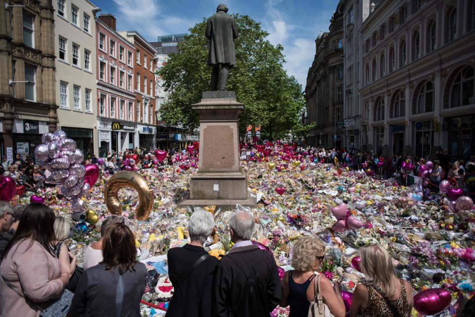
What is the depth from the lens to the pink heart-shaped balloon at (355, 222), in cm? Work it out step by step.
Edges: (346, 222), (363, 222)
True size across the line of sight ≈ 29.7 cm
Size in the image = 363 - 346 = 17 px
Focal length ≈ 320 px
Distance from the camera = focal length · true size / size in the image = 320 · 29.7 / 17 = 559.1 cm
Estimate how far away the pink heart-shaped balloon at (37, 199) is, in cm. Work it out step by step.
Edges: (29, 198), (45, 199)
True size across the line of sight ≈ 35.8 cm
Size in the image = √((45 - 29)² + (199 - 198)²) = 16 px
Distance from the camera = focal length · true size / size in the image = 320 · 35.8 / 16 = 716.0 cm
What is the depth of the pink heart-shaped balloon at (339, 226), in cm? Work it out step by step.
Edges: (331, 227), (346, 227)
True size across the line of sight ≈ 28.0 cm
Size in the image = 346 - 331 = 15 px
Distance from the camera = focal length · true size / size in the image = 320 · 28.0 / 15 = 597.3 cm
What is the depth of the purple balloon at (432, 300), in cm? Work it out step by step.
Edges: (413, 301), (451, 301)
True size across the line of sight ≈ 36.0 cm
Size in the image = 451 - 413 = 38 px
Distance from the camera = focal length · true size / size in the image = 320 · 36.0 / 38 = 303.2 cm
